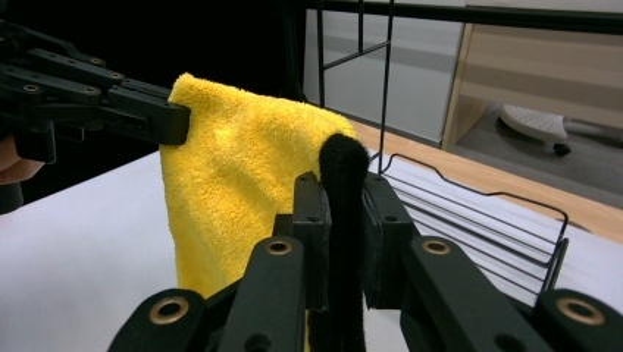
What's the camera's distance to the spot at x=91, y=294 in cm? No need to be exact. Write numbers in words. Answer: Thirty-two centimetres.
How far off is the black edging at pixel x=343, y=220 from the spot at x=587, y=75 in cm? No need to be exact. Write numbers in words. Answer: One hundred forty-two centimetres.
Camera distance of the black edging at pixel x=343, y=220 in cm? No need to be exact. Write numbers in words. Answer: Nine centimetres.
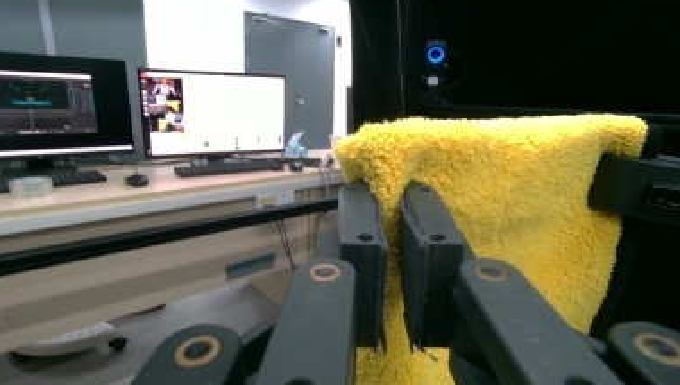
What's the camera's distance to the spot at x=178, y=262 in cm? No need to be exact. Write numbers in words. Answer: One hundred thirty-nine centimetres.
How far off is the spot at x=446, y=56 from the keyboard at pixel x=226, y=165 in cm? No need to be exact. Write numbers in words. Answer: Ninety-seven centimetres.
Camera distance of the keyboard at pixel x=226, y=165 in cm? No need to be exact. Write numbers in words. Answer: One hundred sixty-three centimetres.
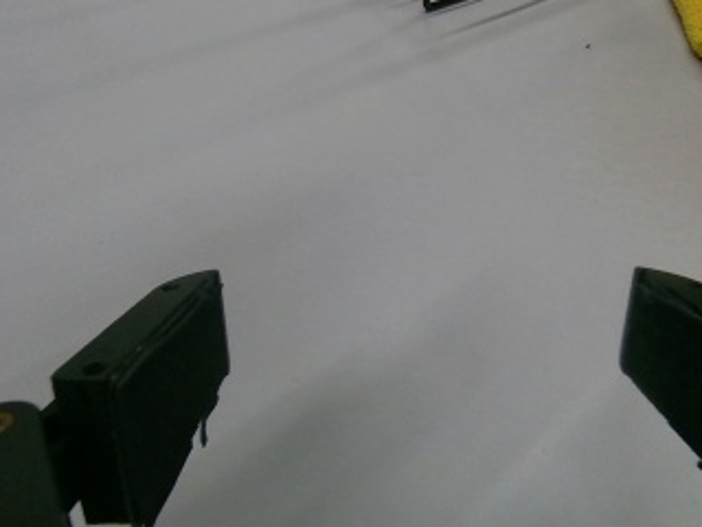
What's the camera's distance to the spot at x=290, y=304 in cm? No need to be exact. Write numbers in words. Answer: Fifteen centimetres.
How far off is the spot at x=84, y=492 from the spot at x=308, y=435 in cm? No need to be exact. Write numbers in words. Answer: Seven centimetres.
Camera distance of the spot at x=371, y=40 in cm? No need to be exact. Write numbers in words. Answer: Twenty-five centimetres.
